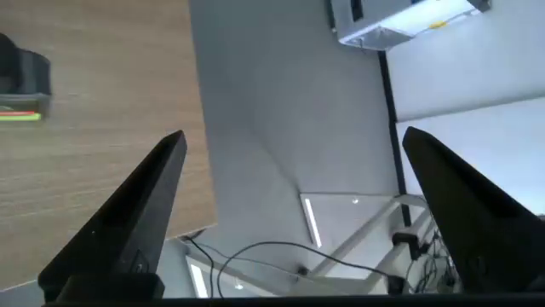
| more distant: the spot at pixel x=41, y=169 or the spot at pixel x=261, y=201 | the spot at pixel x=261, y=201 |
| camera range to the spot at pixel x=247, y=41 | 4.8 ft |
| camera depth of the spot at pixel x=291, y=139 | 5.4 ft |
